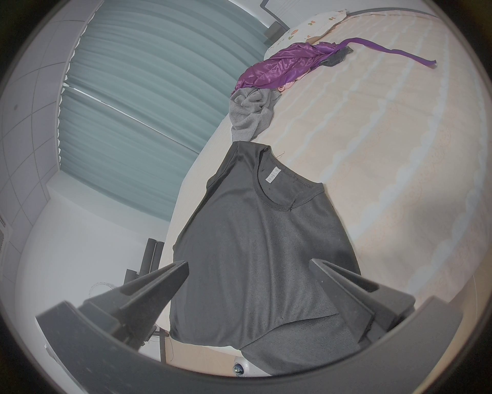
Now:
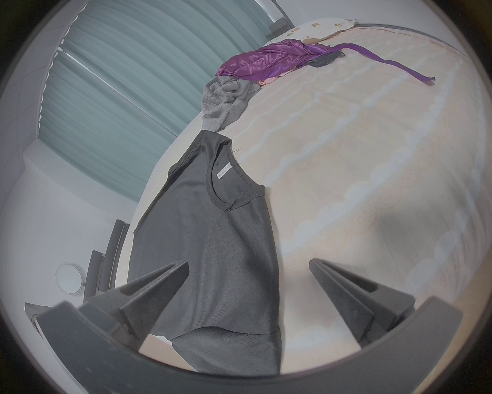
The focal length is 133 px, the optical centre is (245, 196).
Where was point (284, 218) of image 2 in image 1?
[350, 205]
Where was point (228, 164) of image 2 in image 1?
[276, 168]
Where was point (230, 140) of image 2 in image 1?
[269, 146]
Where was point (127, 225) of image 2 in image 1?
[161, 242]
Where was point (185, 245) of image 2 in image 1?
[246, 250]
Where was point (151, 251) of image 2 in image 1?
[200, 263]
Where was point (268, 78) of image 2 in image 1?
[286, 83]
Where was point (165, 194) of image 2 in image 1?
[205, 207]
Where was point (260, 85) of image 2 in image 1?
[279, 92]
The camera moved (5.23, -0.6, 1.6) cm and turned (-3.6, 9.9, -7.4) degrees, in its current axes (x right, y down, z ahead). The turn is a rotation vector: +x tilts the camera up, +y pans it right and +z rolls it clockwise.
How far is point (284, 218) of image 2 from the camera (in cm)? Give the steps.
Same point in image 1: (350, 205)
Lens distortion: too large to triangulate
Depth ≈ 12.3 cm
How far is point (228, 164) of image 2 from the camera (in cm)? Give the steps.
Same point in image 1: (276, 168)
Lens distortion: small
Corrected for the turn = (276, 168) rotated by (3.6, -9.9, 7.4) degrees = (257, 163)
Parallax in x = 257 − 228 = 29 px
Pixels from centre = 257 − 245 = 12 px
Depth = (focal length × move right − pixels from centre × move ahead) / parallax = (133 × 5.23 − 12 × 1.6) / 29 = (695.59 − 19.2) / 29 = 676.39 / 29 = 23.3 cm
